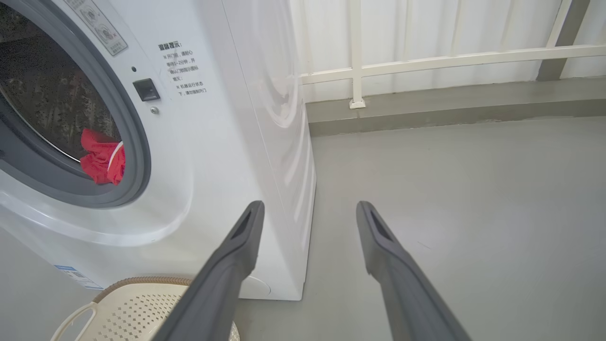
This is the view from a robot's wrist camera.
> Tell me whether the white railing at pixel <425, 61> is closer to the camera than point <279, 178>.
No
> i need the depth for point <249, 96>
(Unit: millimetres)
273 mm
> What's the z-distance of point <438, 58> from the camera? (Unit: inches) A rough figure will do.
40 in
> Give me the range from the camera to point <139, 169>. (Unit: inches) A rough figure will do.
13 in
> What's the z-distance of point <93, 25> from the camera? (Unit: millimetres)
210 mm
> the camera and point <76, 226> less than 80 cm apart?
Yes
